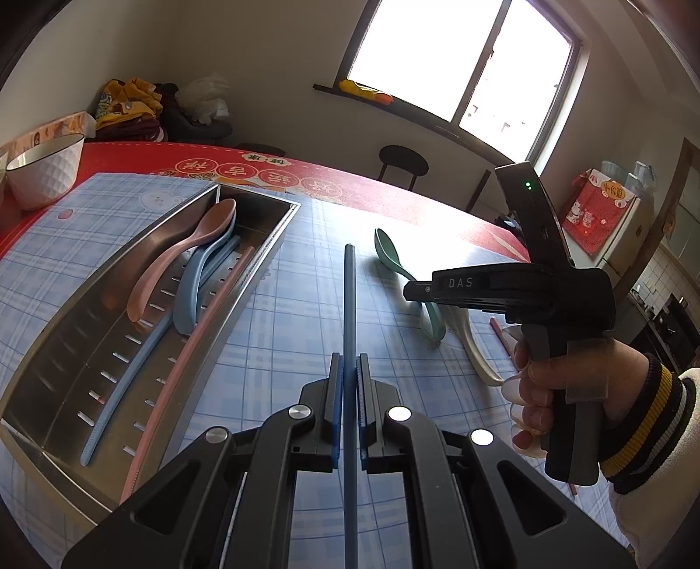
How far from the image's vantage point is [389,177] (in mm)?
1233

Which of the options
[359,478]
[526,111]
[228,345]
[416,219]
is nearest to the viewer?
[359,478]

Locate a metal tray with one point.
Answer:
(263,267)

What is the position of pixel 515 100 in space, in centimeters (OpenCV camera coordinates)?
(104.5, -119.2, 111.9)

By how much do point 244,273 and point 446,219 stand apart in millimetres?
483

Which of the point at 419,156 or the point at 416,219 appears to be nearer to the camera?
the point at 416,219

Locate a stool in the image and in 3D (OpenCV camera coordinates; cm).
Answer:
(403, 162), at (25.8, -60.2, 114.3)

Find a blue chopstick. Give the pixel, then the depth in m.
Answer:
(350,302), 0.134 m

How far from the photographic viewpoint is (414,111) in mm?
1152

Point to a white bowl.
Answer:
[44, 171]

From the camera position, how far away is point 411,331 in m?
0.224

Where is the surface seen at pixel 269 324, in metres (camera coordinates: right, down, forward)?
(-0.055, 0.023, 0.182)

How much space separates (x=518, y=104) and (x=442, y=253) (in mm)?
1654

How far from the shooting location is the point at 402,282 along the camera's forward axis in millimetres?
281

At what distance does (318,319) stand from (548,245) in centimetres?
16.5

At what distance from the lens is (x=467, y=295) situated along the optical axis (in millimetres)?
151

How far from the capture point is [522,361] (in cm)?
14.5

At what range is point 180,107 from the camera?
0.667 m

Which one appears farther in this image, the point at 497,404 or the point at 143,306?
the point at 497,404

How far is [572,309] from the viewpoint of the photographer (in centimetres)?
10.3

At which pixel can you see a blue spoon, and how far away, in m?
(187, 292), 0.154 m

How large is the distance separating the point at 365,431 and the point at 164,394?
0.109 meters

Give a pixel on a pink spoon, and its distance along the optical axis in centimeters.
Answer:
(161, 267), 15.4 centimeters
